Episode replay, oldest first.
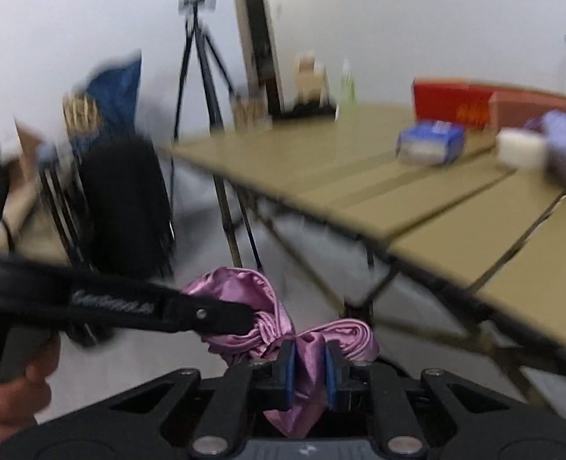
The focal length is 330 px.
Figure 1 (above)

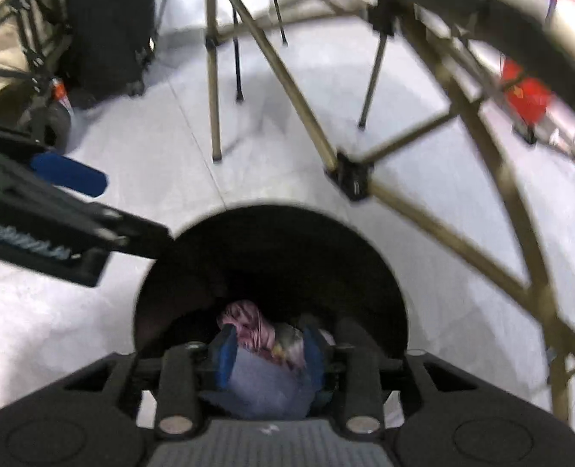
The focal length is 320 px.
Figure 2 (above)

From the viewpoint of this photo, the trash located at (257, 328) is 16.1 inches away.
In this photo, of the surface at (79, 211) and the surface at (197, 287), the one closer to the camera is the surface at (79, 211).
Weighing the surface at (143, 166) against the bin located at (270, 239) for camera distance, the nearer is the bin located at (270, 239).
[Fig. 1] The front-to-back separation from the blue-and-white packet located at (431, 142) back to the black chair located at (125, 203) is 27.6 inches.
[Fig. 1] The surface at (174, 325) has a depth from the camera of 4.6 inches.
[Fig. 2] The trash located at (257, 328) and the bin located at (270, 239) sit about 5.8 inches from each other.
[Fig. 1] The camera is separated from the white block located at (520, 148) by 10.1 inches.
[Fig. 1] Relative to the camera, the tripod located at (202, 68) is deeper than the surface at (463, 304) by 37.6 inches.
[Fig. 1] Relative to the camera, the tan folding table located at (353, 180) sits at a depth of 10.9 inches.
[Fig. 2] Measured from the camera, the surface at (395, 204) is 9.3 inches away.
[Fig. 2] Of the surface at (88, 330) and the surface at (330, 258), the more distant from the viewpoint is the surface at (88, 330).
